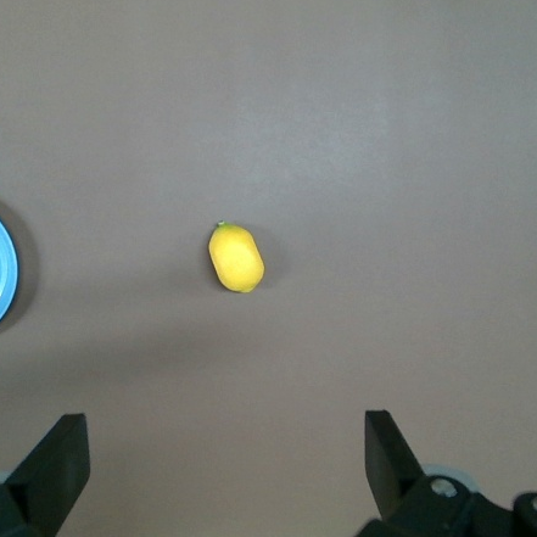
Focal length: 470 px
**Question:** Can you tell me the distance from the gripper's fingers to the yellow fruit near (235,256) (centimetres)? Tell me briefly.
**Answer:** About 39.8 cm straight-line.

